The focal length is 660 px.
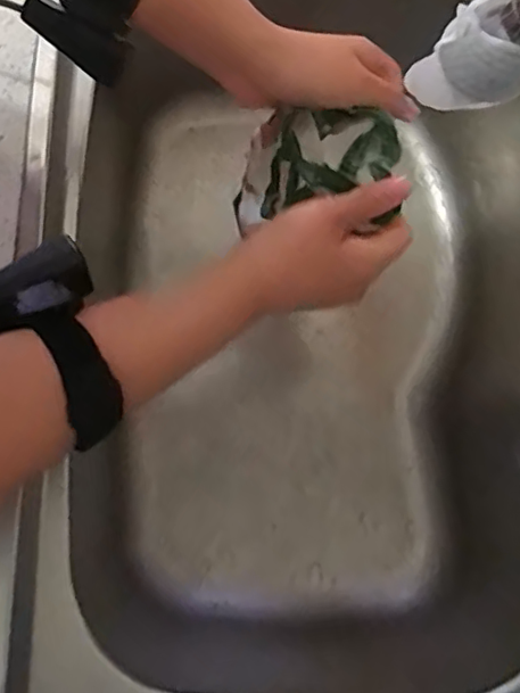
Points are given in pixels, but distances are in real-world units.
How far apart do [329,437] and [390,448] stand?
54mm

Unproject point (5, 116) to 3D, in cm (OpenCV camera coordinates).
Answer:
(-19.1, -17.1, 45.2)

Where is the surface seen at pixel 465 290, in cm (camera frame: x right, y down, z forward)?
(18.8, -5.9, 62.9)

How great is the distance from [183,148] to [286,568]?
39.2 centimetres

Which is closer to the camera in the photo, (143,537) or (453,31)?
(453,31)

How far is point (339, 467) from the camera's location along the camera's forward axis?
0.634 meters

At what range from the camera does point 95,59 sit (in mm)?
360

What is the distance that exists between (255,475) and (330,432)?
0.079 metres

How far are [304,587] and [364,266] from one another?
1.047ft

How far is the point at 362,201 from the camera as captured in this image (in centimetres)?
37.6

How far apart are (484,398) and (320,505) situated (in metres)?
0.170

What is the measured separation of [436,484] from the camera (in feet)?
2.020

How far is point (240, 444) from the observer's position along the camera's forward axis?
632mm

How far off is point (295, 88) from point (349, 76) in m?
0.035

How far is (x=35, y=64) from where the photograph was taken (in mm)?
442

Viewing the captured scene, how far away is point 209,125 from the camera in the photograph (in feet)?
2.123

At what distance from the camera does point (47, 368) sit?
319mm

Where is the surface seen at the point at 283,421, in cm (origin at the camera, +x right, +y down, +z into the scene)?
(1.9, 6.0, 64.4)

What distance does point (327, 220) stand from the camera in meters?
0.361

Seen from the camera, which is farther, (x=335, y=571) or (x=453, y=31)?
(x=335, y=571)
